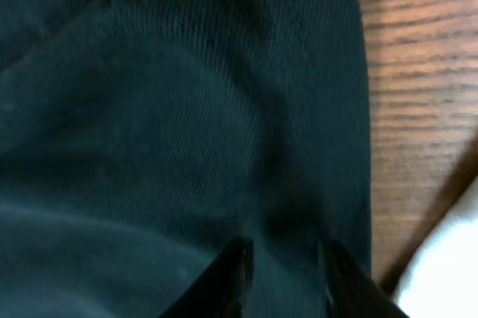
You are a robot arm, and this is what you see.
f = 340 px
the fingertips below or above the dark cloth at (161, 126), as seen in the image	below
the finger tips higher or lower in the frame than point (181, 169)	lower
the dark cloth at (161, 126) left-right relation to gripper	left
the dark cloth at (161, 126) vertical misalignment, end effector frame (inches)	1.2 up
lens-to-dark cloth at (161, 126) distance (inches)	3.9
